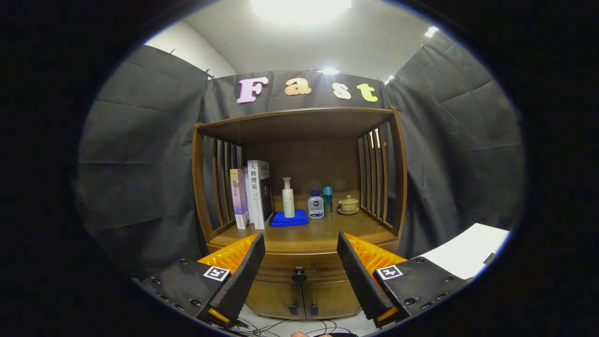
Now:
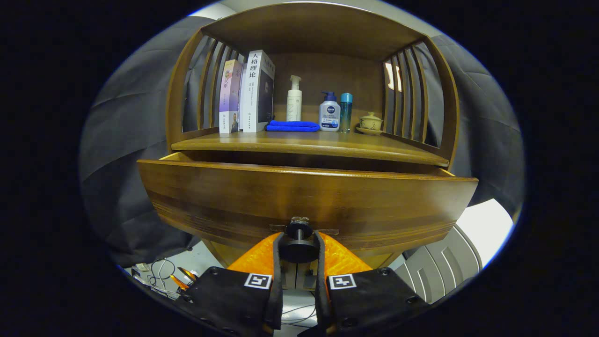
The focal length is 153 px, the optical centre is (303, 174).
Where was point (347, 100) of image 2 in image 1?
[328, 193]
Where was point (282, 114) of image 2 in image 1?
[280, 206]
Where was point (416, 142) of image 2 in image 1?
[380, 221]
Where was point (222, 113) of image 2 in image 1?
[237, 215]
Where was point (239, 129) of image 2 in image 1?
[251, 223]
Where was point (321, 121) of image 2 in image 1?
[309, 213]
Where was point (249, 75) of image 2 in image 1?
[252, 186]
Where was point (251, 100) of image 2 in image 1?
[257, 207]
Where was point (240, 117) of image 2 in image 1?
[250, 217]
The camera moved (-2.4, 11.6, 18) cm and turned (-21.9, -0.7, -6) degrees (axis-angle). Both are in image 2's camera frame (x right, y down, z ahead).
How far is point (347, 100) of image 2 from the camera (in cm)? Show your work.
In image 1: (328, 193)
Lens distortion: too large to triangulate
Estimated depth ≈ 37.7 cm
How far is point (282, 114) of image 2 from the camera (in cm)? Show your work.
In image 1: (280, 206)
Lens distortion: too large to triangulate
Estimated depth ≈ 49.8 cm
